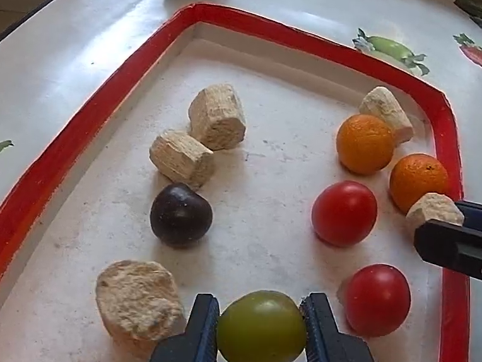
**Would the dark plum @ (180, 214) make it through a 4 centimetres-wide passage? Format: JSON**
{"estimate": true}

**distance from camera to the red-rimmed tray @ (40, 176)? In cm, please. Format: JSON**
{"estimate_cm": 15.6}

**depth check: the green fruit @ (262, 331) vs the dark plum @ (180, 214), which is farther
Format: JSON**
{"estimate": "dark plum"}

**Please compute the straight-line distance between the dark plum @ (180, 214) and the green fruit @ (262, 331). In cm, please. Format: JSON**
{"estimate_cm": 7.3}

